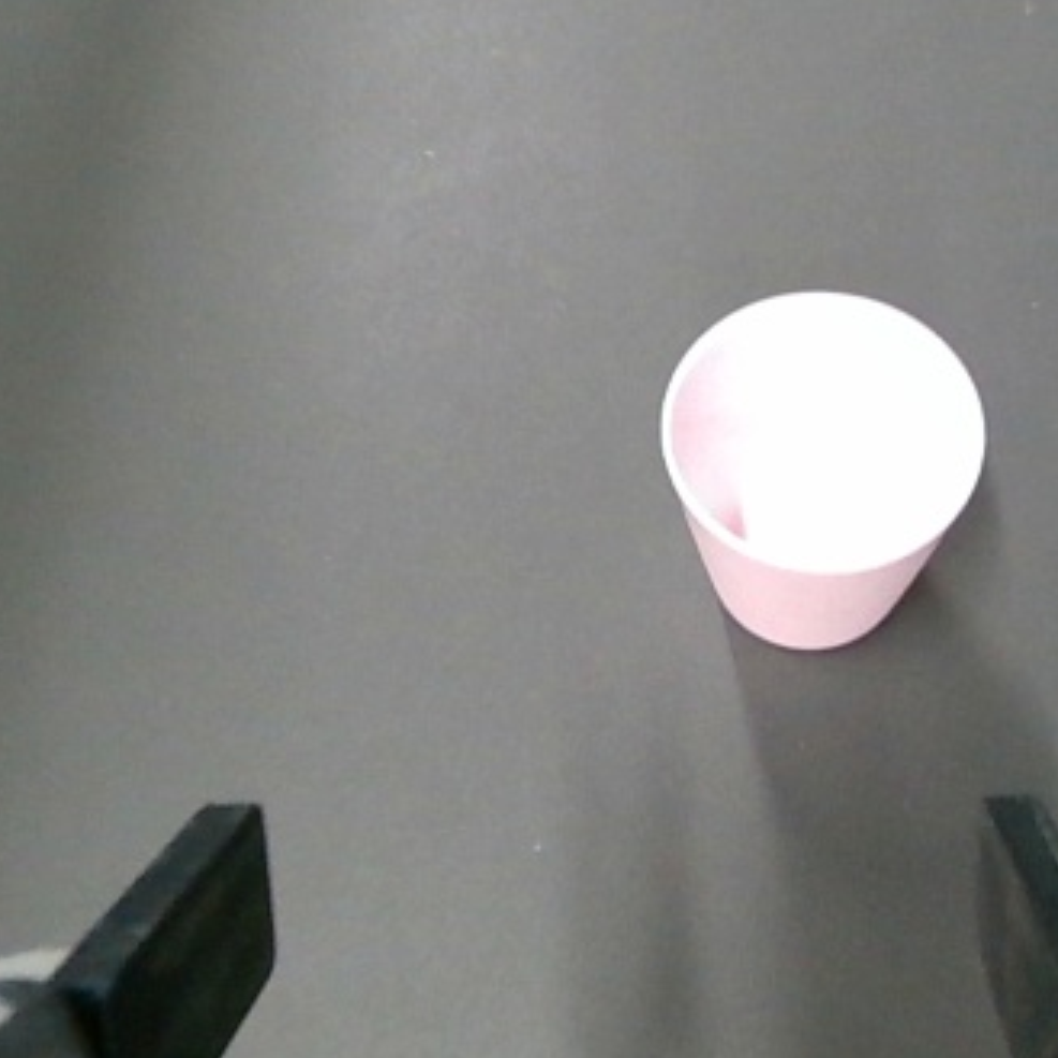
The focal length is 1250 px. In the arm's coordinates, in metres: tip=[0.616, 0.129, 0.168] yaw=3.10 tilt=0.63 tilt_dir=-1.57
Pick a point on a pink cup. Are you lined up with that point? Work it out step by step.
Pink cup: pixel (837, 506)
Where the gripper would land, going straight down: (695, 1013)
Offset right in the image ≈ 0.043 m
Offset up in the image ≈ 0.135 m
Image right, in the arm's axes = (cos(yaw), sin(yaw)) = (cos(3.10), sin(3.10)) = (-0.999, 0.042)
Image up, in the arm's axes = (-sin(yaw), cos(yaw)) = (-0.042, -0.999)
Move = offset right × image right + offset up × image up = 0.043 × (-0.999, 0.042) + 0.135 × (-0.042, -0.999) = (-0.049, -0.133) m
Goal = tip + move = (0.616, 0.129) + (-0.049, -0.133) = (0.567, -0.004) m
Length of the move = √((-0.049)² + (-0.133)²) = 0.142 m
Lined up (within 0.02 m)? 0.142 ≥ 0.02, so no
